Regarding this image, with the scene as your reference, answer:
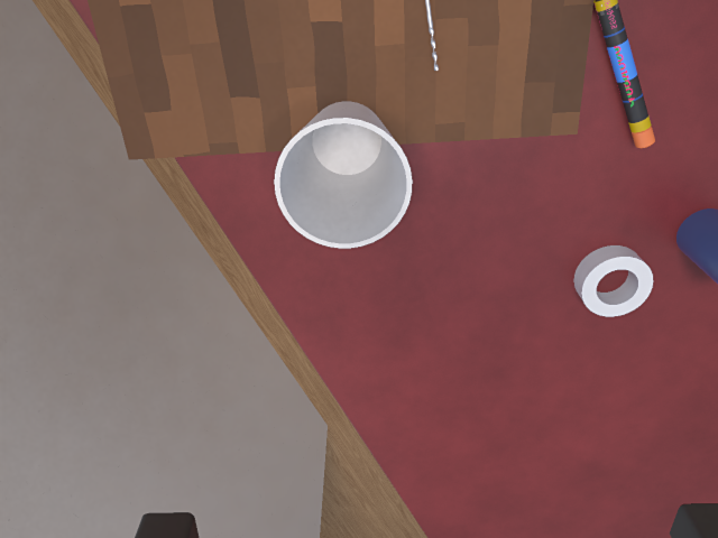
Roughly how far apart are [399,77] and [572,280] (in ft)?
0.703

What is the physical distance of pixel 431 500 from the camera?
23.14 inches

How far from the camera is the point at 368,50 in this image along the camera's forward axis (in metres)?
0.379

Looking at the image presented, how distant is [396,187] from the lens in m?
0.350

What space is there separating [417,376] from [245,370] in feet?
2.177

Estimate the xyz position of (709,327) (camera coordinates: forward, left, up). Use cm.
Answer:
(48.5, -29.6, -5.0)

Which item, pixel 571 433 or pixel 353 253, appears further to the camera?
pixel 571 433

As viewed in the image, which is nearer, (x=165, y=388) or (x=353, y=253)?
(x=353, y=253)

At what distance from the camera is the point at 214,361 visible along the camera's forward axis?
1017 mm

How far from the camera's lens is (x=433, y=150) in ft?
1.354

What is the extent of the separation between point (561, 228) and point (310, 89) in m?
0.215

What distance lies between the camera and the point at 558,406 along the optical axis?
52.7 centimetres

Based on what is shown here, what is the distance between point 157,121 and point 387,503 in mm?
1342

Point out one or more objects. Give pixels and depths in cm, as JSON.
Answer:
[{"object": "cup", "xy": [343, 178], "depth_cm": 41.1}, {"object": "marker", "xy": [625, 71], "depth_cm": 37.2}]

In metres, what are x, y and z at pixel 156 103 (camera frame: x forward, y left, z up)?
(0.396, 0.139, 0.114)

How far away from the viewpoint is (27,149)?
0.783 metres

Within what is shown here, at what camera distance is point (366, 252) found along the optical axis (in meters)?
0.452

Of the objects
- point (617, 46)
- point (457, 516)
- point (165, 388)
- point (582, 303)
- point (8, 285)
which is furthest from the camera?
point (165, 388)
